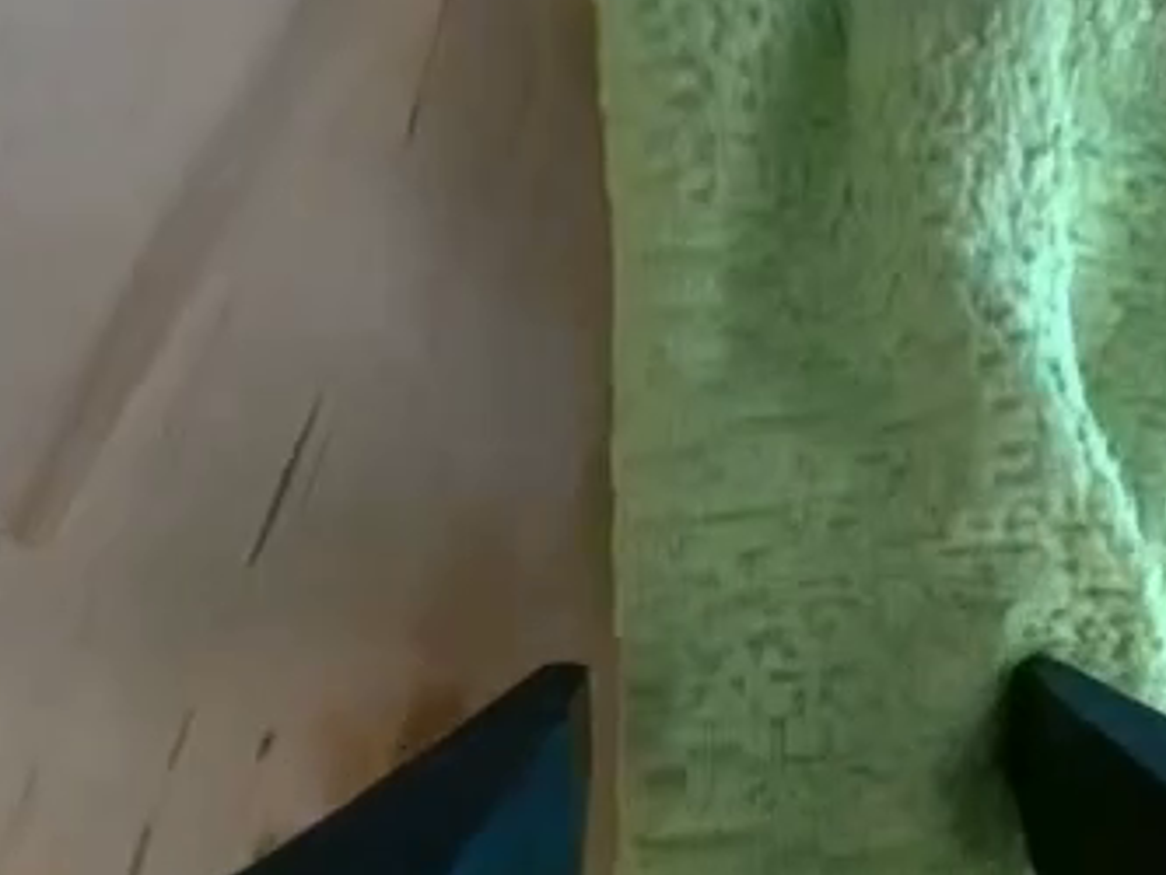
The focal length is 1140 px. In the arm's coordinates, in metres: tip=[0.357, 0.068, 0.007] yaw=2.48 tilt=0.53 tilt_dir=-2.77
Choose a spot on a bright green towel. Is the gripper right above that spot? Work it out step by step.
Bright green towel: pixel (915, 155)
Going straight down, the gripper lands at: (801, 708)
Offset right in the image ≈ 0.012 m
Offset up in the image ≈ 0.056 m
Image right, in the arm's axes = (cos(yaw), sin(yaw)) = (cos(2.48), sin(2.48)) = (-0.789, 0.614)
Image up, in the arm's axes = (-sin(yaw), cos(yaw)) = (-0.614, -0.789)
Move = offset right × image right + offset up × image up = 0.012 × (-0.789, 0.614) + 0.056 × (-0.614, -0.789) = (-0.044, -0.037) m
New position = tip + move = (0.357, 0.068) + (-0.044, -0.037) = (0.313, 0.031) m
Distance to move = √((-0.044)² + (-0.037)²) = 0.057 m
Lined up (within 0.02 m)? 0.057 ≥ 0.02, so no
